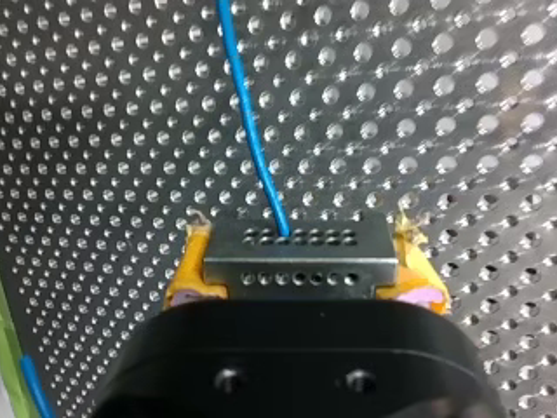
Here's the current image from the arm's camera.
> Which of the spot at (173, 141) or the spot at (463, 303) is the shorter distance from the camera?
spot at (463, 303)
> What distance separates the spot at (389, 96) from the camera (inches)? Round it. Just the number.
11
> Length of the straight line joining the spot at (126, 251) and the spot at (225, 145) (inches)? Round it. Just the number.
5
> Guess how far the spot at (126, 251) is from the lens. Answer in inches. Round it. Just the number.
16
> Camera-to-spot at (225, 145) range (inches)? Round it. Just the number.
13
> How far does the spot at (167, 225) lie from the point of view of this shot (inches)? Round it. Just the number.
15
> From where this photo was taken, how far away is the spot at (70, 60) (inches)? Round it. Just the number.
14
